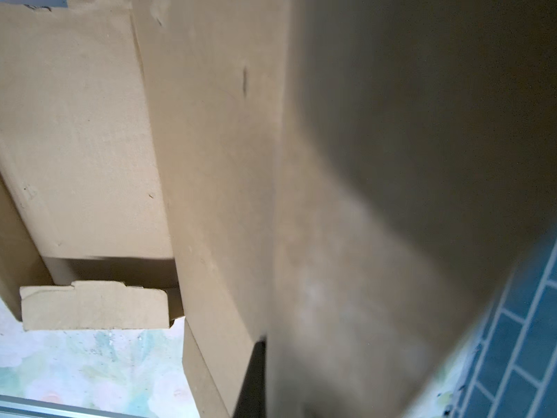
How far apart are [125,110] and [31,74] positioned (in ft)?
0.23

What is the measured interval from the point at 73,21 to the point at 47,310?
0.24 meters

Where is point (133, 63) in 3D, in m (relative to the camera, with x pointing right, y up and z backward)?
(-0.119, 0.110, -0.190)

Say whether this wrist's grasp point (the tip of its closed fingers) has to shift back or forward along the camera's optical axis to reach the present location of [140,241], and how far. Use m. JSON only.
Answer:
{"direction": "forward", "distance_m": 0.149}

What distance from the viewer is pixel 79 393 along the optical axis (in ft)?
1.04

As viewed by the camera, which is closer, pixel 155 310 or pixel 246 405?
pixel 246 405

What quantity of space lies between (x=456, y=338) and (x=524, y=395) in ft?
1.53

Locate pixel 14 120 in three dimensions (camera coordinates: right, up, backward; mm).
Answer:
(-228, 72, -194)

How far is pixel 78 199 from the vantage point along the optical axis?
221 millimetres

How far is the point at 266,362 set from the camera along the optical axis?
0.257 feet

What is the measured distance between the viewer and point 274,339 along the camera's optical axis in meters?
0.08

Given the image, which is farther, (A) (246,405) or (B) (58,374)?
(B) (58,374)

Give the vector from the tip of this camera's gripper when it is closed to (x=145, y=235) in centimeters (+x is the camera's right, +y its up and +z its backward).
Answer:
(-13.4, 2.7, -14.7)

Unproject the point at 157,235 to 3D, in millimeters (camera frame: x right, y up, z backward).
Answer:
(-128, -27, -241)

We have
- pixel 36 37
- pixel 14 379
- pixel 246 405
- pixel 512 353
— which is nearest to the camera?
pixel 246 405

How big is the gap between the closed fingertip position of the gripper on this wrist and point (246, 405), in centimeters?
3.1

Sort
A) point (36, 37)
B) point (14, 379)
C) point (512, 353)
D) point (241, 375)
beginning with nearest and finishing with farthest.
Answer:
point (241, 375) → point (36, 37) → point (14, 379) → point (512, 353)

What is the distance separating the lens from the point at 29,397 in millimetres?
313

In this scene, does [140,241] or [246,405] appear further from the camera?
[140,241]

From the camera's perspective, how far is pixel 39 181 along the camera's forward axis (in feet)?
0.70

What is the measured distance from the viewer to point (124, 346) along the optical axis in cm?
31.5

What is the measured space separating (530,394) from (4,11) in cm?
69.5

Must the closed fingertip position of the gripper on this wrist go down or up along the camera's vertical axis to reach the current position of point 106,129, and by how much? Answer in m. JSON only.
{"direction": "up", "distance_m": 0.120}

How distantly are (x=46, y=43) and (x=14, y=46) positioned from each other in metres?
0.02

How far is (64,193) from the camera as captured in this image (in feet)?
0.71

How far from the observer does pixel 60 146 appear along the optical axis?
205mm
